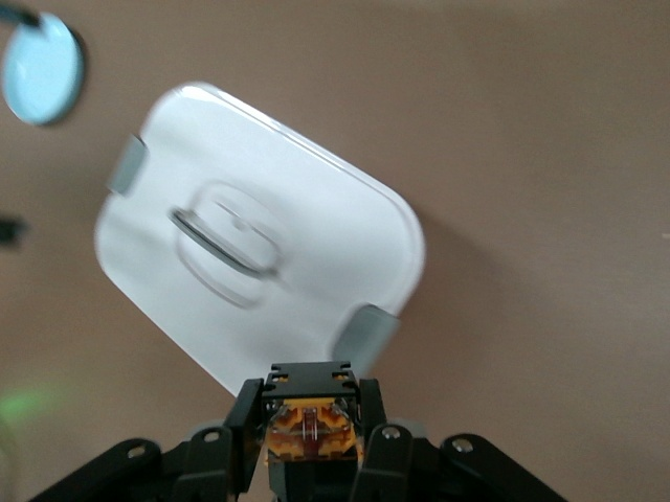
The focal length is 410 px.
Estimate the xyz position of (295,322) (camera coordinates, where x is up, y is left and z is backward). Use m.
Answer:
(-0.061, 0.037, -0.354)

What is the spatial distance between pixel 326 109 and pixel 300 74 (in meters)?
0.064

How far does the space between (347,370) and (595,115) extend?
402 millimetres

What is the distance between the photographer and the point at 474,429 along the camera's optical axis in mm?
442

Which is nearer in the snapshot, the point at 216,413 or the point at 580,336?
the point at 580,336

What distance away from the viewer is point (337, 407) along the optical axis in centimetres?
15.8

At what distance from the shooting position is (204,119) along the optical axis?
0.396 meters

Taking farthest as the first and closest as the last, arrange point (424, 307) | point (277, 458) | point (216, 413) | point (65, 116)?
1. point (65, 116)
2. point (216, 413)
3. point (424, 307)
4. point (277, 458)

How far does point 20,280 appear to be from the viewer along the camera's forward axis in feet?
2.374

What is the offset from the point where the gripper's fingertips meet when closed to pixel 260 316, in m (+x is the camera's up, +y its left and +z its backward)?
(0.002, 0.059, -0.204)

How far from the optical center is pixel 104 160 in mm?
660

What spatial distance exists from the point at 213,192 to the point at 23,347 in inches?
23.12

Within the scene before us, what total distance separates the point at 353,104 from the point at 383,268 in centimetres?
26.9

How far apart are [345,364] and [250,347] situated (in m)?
0.210

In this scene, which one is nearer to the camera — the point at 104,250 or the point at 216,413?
the point at 104,250

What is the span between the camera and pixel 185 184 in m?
0.405

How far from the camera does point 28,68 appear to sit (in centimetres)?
73.1

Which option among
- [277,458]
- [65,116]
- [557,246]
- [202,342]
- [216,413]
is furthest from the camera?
[65,116]

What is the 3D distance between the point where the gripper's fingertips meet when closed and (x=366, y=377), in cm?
34.1

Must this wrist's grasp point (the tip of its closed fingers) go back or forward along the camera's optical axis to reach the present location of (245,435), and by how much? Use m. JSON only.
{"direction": "back", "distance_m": 0.039}

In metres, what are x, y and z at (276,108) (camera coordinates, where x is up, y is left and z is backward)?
(0.195, 0.082, -0.546)

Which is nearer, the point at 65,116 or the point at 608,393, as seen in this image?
the point at 608,393

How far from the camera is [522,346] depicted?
42.9cm

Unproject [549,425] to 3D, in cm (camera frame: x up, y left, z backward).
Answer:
(-18.0, -22.0, -41.7)

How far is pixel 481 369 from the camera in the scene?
443mm

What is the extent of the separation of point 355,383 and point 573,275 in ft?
1.116

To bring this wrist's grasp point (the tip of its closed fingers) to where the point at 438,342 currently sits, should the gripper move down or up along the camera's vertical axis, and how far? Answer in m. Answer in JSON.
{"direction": "down", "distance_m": 0.043}
